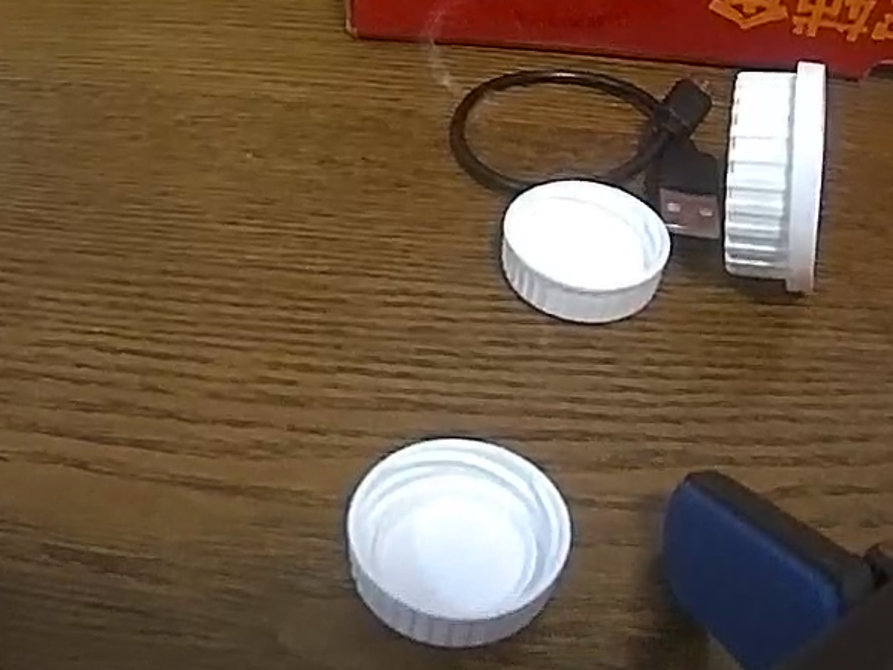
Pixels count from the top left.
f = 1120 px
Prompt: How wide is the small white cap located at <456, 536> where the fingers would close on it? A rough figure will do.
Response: Around 3 centimetres.

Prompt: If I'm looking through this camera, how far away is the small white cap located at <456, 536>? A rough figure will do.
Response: Around 15 centimetres.

